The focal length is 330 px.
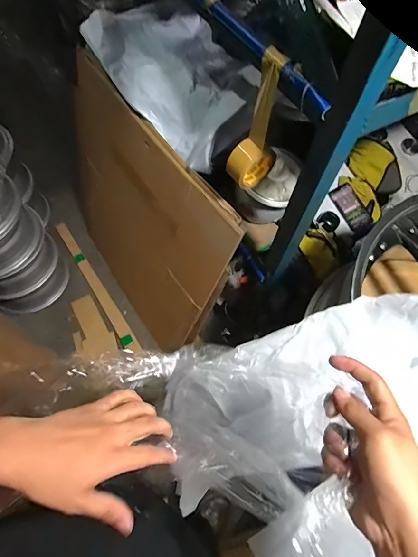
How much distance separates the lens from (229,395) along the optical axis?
1.768ft

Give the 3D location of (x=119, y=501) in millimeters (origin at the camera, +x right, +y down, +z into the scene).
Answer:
(-90, 225, 334)

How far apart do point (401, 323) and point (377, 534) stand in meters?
0.320

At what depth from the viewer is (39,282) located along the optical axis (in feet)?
5.000

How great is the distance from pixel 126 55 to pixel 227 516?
5.375 ft

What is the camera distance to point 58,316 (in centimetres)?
173.1

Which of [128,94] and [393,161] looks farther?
[393,161]

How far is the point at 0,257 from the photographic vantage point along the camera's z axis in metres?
1.282

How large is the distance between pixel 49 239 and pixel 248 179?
107.3 cm

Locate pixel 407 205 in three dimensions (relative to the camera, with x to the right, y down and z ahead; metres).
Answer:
(0.377, -0.139, 0.629)

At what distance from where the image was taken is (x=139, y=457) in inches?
13.85

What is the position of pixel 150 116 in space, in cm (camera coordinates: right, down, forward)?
(-17.5, -48.5, 99.4)

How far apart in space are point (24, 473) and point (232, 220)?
672mm

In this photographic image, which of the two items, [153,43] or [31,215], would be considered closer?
[153,43]

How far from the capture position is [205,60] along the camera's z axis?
1037 millimetres

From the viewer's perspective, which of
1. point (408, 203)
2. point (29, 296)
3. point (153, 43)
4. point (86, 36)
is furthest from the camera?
point (29, 296)

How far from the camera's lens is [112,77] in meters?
0.948

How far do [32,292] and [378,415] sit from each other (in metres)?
1.586

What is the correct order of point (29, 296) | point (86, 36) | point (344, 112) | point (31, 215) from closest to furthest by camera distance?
point (344, 112), point (86, 36), point (31, 215), point (29, 296)

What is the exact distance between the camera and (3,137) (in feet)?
4.974

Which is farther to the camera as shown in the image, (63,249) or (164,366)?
(63,249)

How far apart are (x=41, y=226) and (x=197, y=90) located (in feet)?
2.928

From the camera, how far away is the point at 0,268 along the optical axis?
1328 mm
